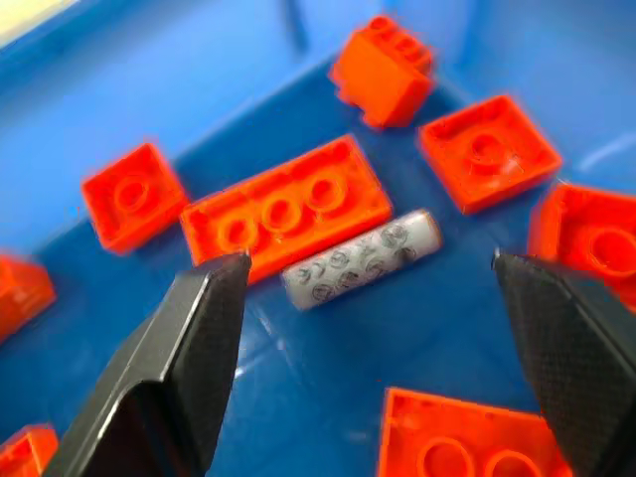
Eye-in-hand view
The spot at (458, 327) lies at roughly 4.6 in from the camera.
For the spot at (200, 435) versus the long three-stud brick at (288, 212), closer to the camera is the spot at (200, 435).
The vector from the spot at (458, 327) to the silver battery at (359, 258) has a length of 1.4 in.
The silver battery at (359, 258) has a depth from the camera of 4.8 in.
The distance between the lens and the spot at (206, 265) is 3.4 in.
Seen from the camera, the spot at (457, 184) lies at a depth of 4.9 in.
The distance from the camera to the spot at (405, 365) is 4.6 in.
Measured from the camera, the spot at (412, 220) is 4.9 in away.
